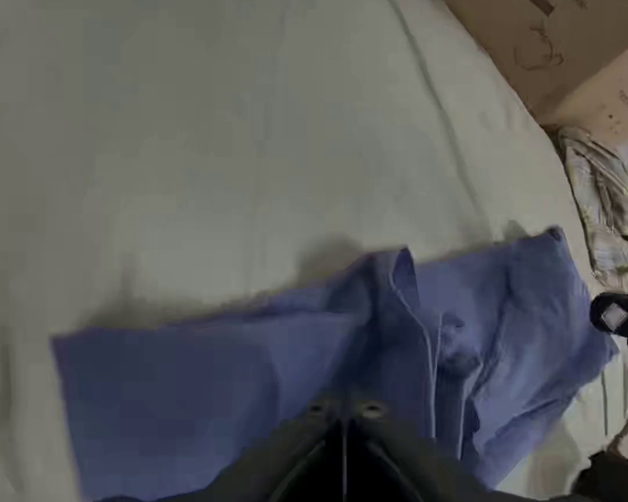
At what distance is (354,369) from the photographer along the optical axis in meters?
0.178

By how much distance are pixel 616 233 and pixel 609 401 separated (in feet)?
1.221

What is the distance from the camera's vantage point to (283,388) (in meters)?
0.157

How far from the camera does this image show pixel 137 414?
124mm

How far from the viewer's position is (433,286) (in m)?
0.222

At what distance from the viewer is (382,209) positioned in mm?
245

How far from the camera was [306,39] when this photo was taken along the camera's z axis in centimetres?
31.6

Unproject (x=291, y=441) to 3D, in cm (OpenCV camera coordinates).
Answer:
(-0.6, 4.8, 7.4)

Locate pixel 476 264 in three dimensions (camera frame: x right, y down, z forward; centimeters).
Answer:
(13.4, 1.2, 25.2)

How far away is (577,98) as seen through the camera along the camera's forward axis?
51.1cm

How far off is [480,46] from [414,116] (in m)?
0.588

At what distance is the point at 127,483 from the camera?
10.9 centimetres

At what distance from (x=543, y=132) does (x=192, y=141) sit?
0.699 metres

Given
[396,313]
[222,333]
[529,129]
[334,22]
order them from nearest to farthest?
[222,333], [396,313], [334,22], [529,129]

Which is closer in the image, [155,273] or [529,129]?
[155,273]

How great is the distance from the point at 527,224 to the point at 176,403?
1.300 feet

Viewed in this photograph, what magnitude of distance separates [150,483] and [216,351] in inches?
2.84

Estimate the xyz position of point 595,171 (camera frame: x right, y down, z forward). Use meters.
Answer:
(0.575, -0.168, 0.502)

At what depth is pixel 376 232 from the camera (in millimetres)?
232

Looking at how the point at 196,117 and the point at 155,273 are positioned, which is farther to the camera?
the point at 196,117

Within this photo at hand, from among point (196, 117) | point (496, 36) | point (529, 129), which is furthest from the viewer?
point (496, 36)

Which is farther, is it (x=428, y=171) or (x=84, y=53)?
(x=428, y=171)

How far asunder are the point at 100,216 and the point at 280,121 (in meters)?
0.147
